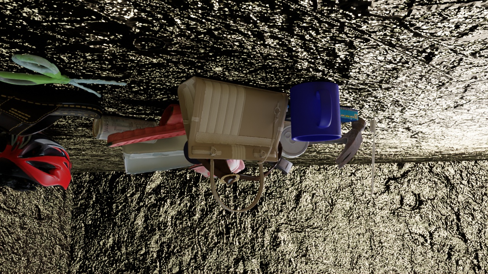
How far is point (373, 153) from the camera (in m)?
0.836
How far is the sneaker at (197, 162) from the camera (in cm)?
77.9
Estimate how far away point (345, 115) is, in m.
0.708
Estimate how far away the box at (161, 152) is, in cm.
96.9
